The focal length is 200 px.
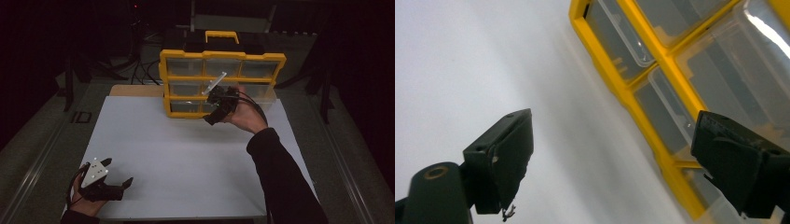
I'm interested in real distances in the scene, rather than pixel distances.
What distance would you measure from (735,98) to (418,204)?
19.1 cm

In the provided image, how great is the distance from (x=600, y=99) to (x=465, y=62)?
0.185 meters

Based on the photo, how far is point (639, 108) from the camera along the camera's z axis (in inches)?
10.93

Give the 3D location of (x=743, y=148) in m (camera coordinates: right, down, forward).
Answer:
(0.052, 0.012, 0.068)

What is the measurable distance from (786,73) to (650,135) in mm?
173

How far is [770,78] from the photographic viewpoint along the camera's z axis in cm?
12.7

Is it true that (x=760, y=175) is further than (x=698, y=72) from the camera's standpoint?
No

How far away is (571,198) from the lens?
257 mm

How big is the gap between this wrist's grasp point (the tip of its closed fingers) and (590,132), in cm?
16.9

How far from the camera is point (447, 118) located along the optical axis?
24.3cm

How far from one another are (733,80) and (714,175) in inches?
3.95

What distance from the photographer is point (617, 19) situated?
21.0 centimetres

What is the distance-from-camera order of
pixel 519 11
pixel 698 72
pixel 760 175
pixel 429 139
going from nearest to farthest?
pixel 760 175 < pixel 698 72 < pixel 429 139 < pixel 519 11

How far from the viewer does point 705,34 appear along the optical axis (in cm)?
15.1

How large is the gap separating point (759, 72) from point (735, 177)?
0.318 feet

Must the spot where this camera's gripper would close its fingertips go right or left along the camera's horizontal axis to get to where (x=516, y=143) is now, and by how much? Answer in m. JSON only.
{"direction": "left", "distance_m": 0.039}

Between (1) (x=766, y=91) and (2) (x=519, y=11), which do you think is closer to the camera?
(1) (x=766, y=91)

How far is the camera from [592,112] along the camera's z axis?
28.7cm

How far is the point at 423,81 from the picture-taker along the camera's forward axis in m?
0.245

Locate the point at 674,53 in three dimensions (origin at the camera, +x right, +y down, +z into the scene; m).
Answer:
(0.075, -0.053, 0.182)

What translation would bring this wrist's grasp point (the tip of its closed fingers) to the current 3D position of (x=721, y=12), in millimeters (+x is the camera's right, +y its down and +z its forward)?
(76, -74, 20)

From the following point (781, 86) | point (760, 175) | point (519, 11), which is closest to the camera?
point (760, 175)

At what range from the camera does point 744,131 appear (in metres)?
0.075

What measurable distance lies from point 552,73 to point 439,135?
0.158m

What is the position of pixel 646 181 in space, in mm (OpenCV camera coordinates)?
(78, 97, 284)

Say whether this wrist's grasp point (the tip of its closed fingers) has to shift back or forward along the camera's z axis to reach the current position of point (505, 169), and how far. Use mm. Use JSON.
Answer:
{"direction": "back", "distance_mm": 40}

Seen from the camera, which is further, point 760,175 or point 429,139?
point 429,139
